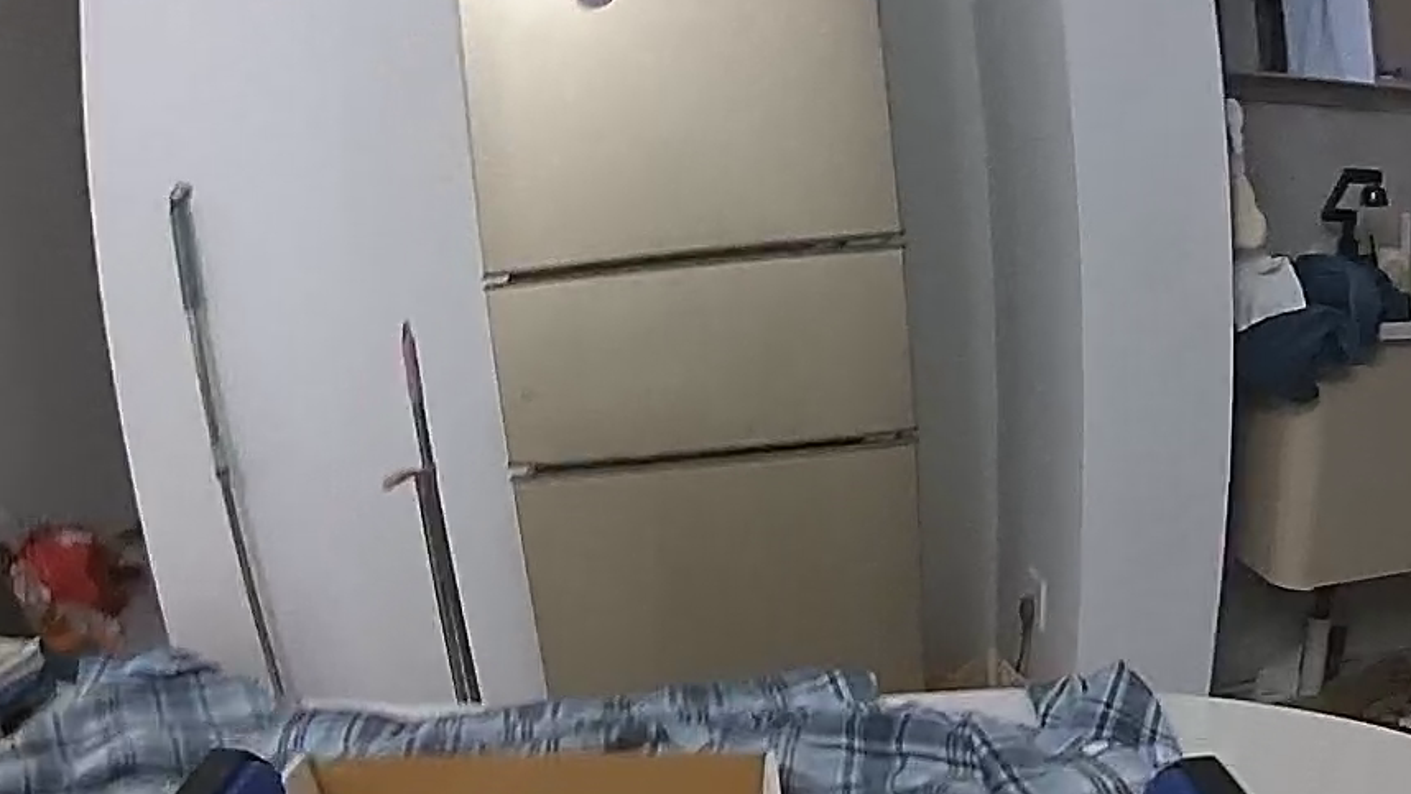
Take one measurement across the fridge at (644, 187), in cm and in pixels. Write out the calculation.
Physical size ≈ 51.5 cm
Edge pixels: (478, 204), (892, 164)
Size in pixels = √((892 - 478)² + (204 - 164)²) = 416 px
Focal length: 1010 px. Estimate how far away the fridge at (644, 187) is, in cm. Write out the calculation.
Depth = focal length × physical size / size in pixels = 1010 × 51.5 / 416 = 125.0 cm
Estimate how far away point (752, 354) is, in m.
1.25
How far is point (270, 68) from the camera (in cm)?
164.3
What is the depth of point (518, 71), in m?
1.17
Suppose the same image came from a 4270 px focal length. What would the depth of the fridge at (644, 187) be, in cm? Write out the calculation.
Depth = focal length × physical size / size in pixels = 4270 × 51.5 / 416 = 528.6 cm
